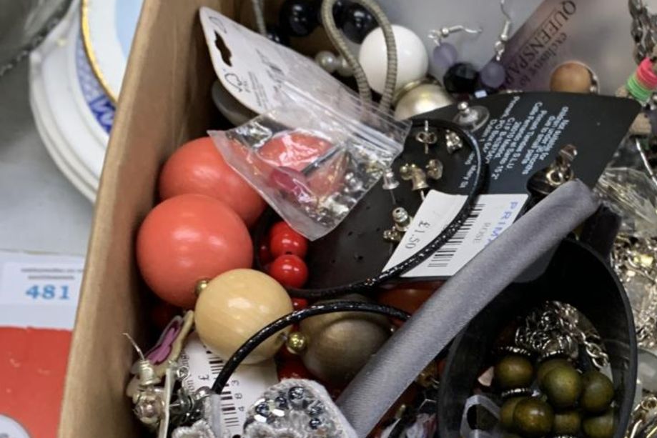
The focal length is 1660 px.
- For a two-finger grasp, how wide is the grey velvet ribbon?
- 1.0 cm
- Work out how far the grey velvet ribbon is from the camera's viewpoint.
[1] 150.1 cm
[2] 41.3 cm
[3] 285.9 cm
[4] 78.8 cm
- 2
